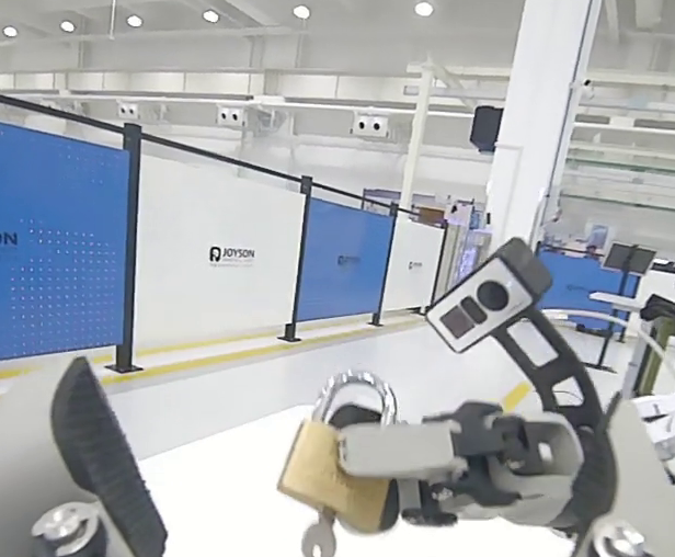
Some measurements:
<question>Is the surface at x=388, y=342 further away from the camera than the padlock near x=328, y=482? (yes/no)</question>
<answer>yes</answer>
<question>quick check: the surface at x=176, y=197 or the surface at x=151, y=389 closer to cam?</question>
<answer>the surface at x=151, y=389</answer>
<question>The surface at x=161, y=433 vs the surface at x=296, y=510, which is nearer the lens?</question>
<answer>the surface at x=296, y=510</answer>
